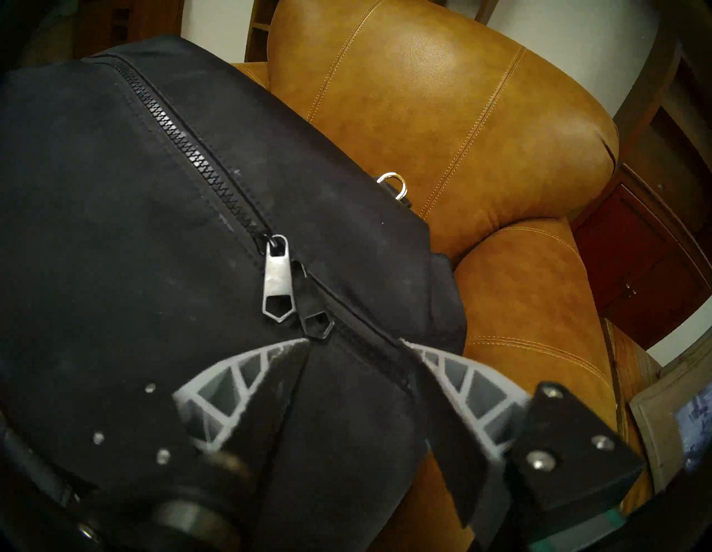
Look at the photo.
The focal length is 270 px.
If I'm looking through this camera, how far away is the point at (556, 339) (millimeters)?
291 mm
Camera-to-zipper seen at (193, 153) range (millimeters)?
121 mm
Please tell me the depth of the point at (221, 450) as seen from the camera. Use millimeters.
56 mm
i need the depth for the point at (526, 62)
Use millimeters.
406 mm
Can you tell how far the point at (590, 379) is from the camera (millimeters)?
257 mm
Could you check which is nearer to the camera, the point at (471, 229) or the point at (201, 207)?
the point at (201, 207)
